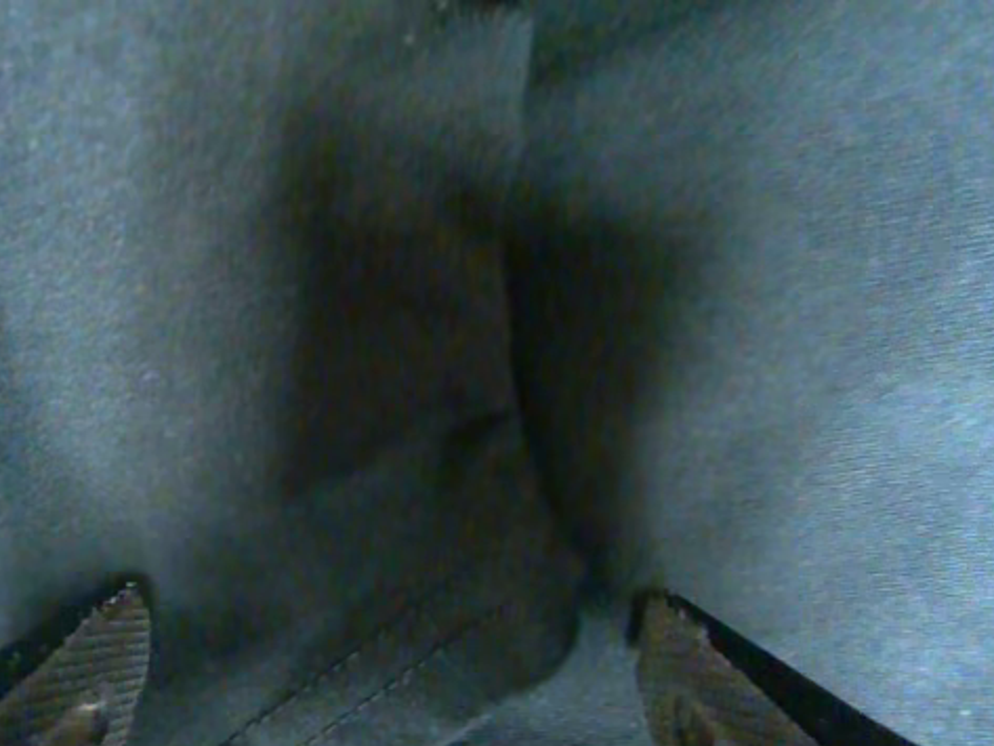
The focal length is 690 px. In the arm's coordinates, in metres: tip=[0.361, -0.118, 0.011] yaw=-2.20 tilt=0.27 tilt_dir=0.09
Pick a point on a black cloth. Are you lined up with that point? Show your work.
Black cloth: at (215, 274)
Spot straight below the gripper: (390, 621)
Gap right in the picture ~ -0.020 m
Gap up in the picture ~ 0.049 m
Picture right, in the arm's axes = (cos(yaw), sin(yaw)) = (cos(-2.20), sin(-2.20)) = (-0.589, -0.808)
Picture up, in the arm's axes = (-sin(yaw), cos(yaw)) = (0.808, -0.589)
Move = gap right * picture right + gap up * picture up = -0.020 * (-0.589, -0.808) + 0.049 * (0.808, -0.589) = (0.051, -0.013) m
Target = tip + move = (0.361, -0.118) + (0.051, -0.013) = (0.412, -0.131) m
Distance to move = sqrt(0.051**2 + (-0.013)**2) = 0.053 m
Lined up (within 0.02 m)? 0.053 >= 0.02, so no
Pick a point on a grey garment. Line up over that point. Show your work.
Grey garment: at (116, 305)
Spot straight below the gripper: (390, 621)
Gap right in the picture ~ -0.030 m
Gap up in the picture ~ 0.045 m
Picture right, in the arm's axes = (cos(yaw), sin(yaw)) = (cos(-2.20), sin(-2.20)) = (-0.589, -0.808)
Picture up, in the arm's axes = (-sin(yaw), cos(yaw)) = (0.808, -0.589)
Move = gap right * picture right + gap up * picture up = -0.030 * (-0.589, -0.808) + 0.045 * (0.808, -0.589) = (0.054, -0.002) m
Target = tip + move = (0.361, -0.118) + (0.054, -0.002) = (0.415, -0.120) m
Distance to move = sqrt(0.054**2 + (-0.002)**2) = 0.054 m
Lined up to begin with (within 0.02 m)? 0.054 >= 0.02, so no
